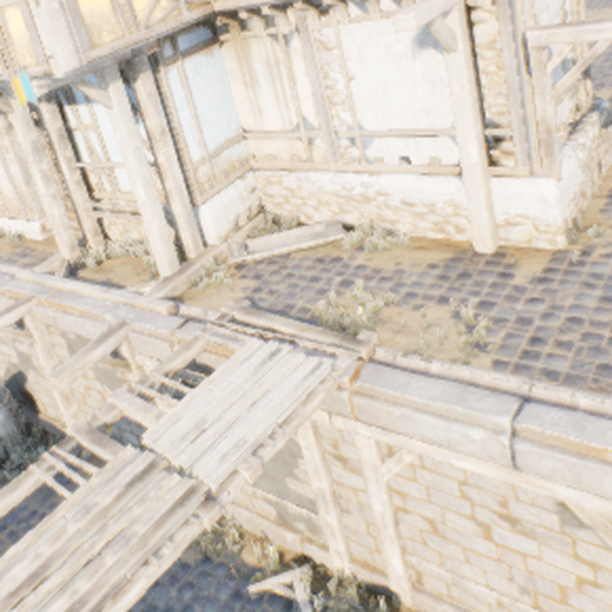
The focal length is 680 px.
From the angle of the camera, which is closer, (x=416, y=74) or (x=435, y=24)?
(x=435, y=24)

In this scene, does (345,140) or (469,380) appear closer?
(469,380)

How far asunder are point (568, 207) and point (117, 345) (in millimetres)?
6675

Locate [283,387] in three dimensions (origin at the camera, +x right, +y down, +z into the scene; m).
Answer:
(-0.29, 0.85, 8.03)

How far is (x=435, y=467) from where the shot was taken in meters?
8.16

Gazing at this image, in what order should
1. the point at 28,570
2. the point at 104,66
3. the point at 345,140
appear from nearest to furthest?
the point at 28,570 → the point at 104,66 → the point at 345,140

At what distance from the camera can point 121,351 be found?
10.3 m

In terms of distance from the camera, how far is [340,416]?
8377 mm

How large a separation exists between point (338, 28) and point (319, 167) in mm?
2453

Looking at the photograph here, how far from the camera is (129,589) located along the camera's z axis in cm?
632

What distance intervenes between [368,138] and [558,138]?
8.83 feet

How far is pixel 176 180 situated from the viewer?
10.6m

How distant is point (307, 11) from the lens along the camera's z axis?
9.58 metres

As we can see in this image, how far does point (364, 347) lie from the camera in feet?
27.7

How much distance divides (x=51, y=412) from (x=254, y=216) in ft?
19.1

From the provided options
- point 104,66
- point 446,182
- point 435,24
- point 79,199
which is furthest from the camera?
point 79,199

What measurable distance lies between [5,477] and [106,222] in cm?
517

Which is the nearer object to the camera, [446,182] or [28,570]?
[28,570]

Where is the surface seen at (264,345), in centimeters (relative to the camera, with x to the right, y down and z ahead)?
(-55, 43, 875)

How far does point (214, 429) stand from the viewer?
24.9ft

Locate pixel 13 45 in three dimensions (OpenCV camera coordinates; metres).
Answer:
(-3.91, -3.45, 8.15)

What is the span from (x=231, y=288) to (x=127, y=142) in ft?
9.02

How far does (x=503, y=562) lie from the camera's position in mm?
8416
